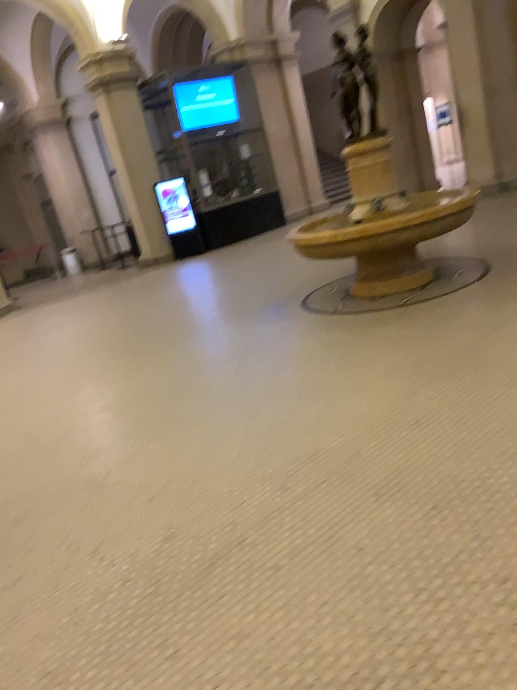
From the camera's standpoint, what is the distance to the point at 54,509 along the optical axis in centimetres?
320

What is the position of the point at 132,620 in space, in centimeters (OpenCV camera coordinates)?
(-48, 107, 218)

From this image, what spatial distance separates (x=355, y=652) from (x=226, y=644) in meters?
0.45

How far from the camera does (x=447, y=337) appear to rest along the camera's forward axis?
4.32 metres

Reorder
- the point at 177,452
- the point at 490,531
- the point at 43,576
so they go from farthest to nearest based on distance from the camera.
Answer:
the point at 177,452 → the point at 43,576 → the point at 490,531

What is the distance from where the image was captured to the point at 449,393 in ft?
11.0

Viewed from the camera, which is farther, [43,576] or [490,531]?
[43,576]

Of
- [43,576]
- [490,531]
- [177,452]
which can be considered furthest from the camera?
[177,452]

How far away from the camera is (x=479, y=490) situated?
2412 millimetres

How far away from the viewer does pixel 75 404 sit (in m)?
4.91

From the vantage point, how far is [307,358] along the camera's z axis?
15.1ft

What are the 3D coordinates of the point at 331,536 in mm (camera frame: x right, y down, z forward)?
(306, 821, 2363)

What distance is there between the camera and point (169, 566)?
2.44m

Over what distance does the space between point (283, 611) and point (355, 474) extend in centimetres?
91

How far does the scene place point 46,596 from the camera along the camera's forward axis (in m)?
2.46

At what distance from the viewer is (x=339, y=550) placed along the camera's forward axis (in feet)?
7.44

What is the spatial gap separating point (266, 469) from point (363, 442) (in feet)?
1.77

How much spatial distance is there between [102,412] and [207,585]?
8.37ft

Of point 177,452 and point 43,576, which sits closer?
point 43,576

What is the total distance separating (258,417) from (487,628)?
83.2 inches

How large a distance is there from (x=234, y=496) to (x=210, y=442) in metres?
0.72

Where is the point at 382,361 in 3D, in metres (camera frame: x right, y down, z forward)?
(0.91, 0.17, 4.14)
